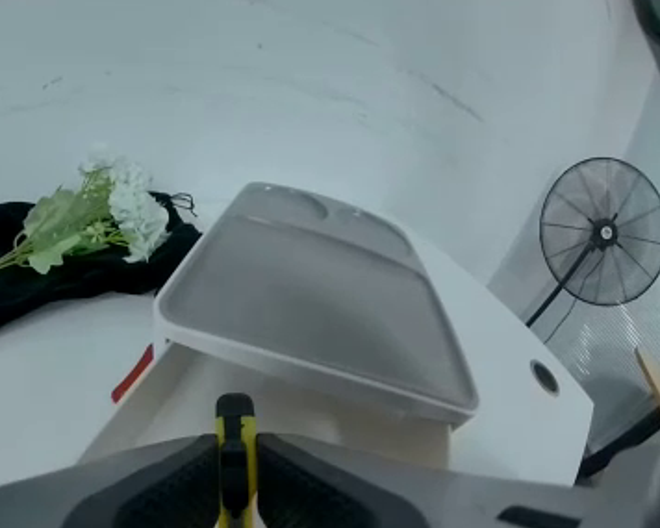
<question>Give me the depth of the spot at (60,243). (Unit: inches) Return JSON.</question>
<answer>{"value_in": 6.8}</answer>
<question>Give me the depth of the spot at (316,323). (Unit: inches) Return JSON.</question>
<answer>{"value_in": 6.3}</answer>
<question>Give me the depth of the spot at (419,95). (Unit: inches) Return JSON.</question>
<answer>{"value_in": 23.2}</answer>
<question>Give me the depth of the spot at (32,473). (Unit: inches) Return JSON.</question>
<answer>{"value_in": 2.8}</answer>
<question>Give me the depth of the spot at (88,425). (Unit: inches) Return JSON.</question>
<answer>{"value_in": 4.4}</answer>
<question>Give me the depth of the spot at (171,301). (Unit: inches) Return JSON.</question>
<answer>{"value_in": 5.1}</answer>
